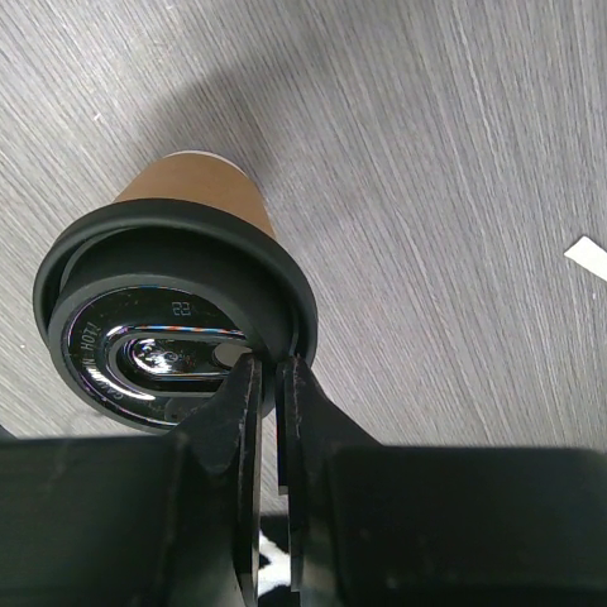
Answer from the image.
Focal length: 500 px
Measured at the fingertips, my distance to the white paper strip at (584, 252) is 217 mm.
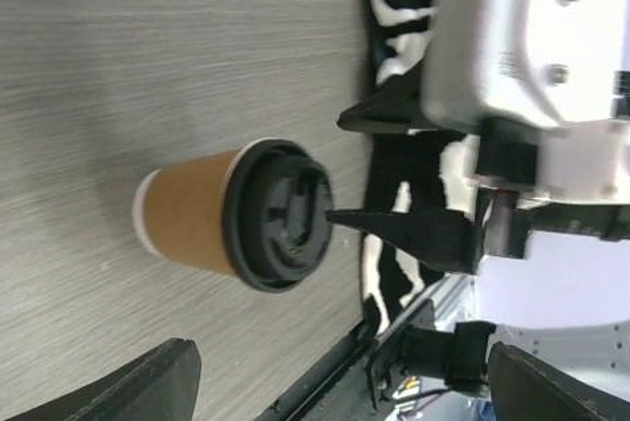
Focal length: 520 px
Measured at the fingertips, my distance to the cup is 147 mm.
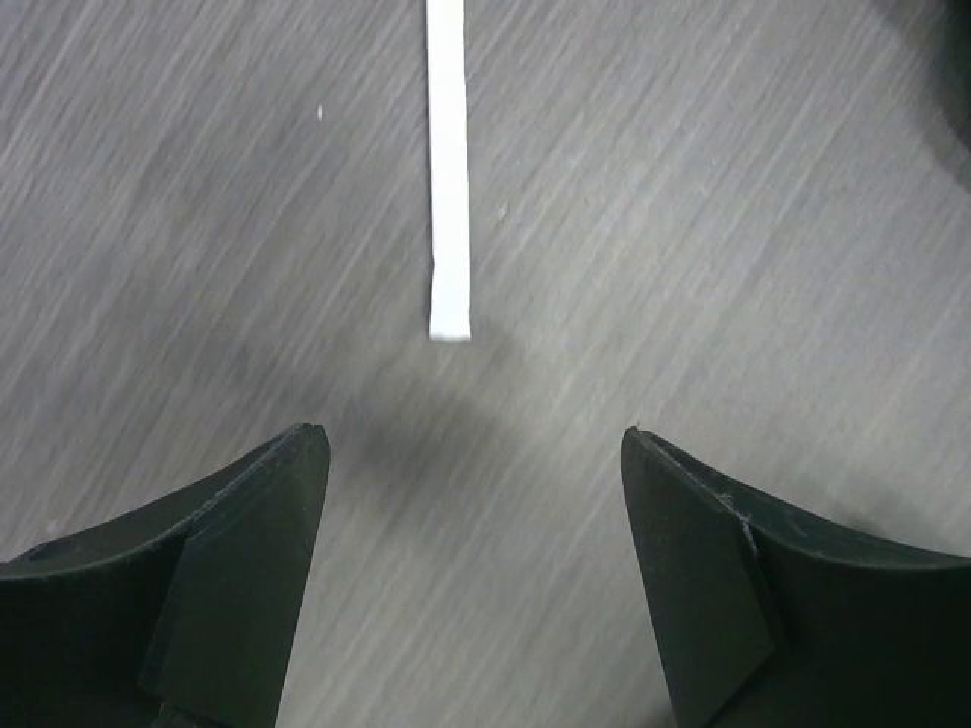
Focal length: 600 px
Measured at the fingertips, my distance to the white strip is 127 mm.
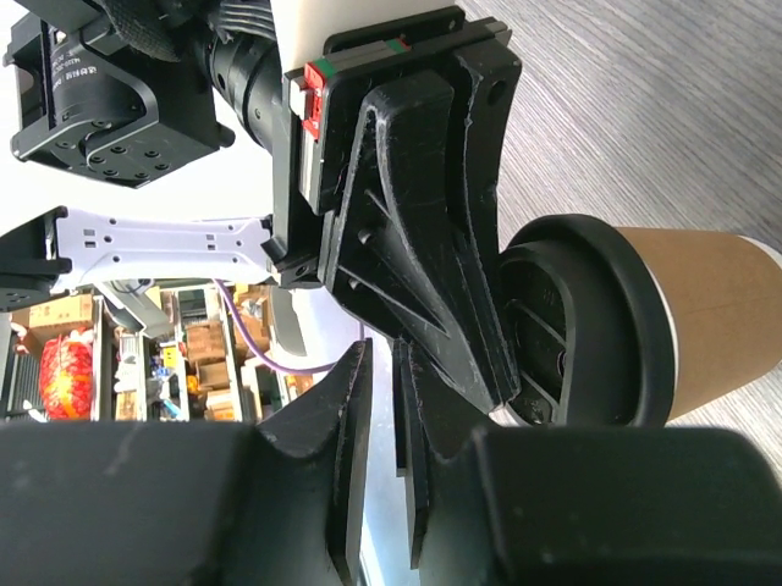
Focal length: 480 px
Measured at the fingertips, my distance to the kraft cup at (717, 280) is 111 mm.
